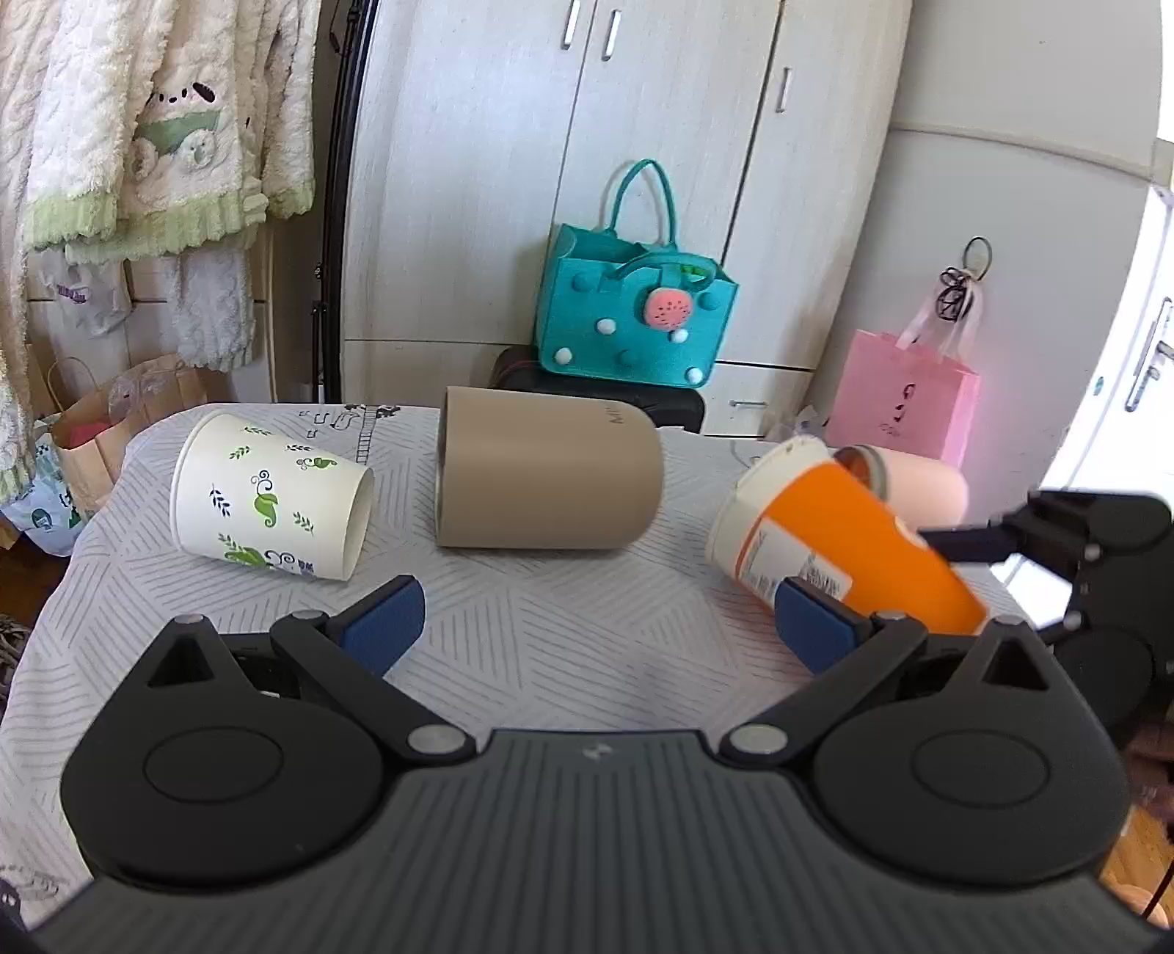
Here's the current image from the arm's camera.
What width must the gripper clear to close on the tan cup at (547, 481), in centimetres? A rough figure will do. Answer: 7 cm
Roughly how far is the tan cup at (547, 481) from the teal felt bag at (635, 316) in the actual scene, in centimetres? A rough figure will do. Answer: 61 cm
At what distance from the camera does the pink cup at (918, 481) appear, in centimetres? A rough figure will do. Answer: 32 cm
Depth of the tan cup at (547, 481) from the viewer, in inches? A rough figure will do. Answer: 9 in
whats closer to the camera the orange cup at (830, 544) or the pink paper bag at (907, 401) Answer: the orange cup
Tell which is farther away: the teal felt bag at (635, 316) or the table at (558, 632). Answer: the teal felt bag
